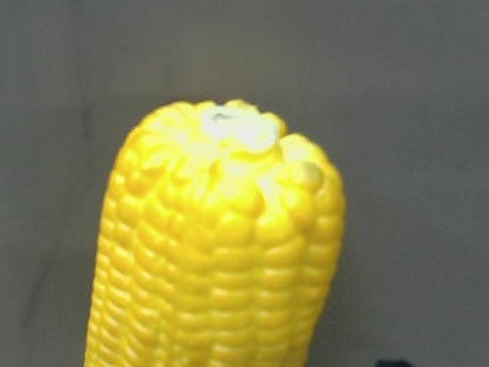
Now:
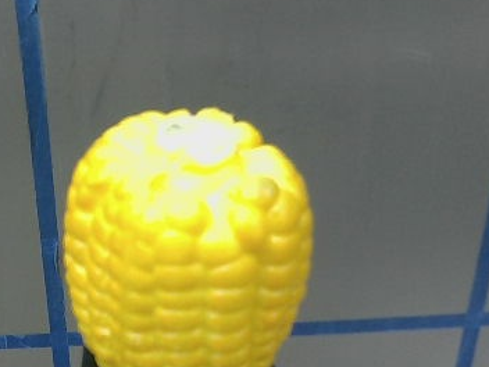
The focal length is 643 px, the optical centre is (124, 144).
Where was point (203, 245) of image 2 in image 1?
moved
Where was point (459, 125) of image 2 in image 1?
out of view
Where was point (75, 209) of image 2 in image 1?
moved
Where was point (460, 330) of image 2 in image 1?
out of view
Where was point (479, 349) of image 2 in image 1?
out of view
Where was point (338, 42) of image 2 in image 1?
[466, 245]
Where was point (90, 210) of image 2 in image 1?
moved
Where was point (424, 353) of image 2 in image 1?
out of view
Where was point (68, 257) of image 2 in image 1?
moved
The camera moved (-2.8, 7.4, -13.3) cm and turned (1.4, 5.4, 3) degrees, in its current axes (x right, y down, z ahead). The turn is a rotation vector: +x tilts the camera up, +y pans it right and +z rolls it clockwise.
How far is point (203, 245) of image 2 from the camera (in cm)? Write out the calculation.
In image 1: it moved, so can't triangulate
Depth by eye ~ 10.8 cm
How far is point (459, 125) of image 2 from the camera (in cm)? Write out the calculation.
In image 1: out of view, so can't triangulate
Depth by eye ~ 32.1 cm
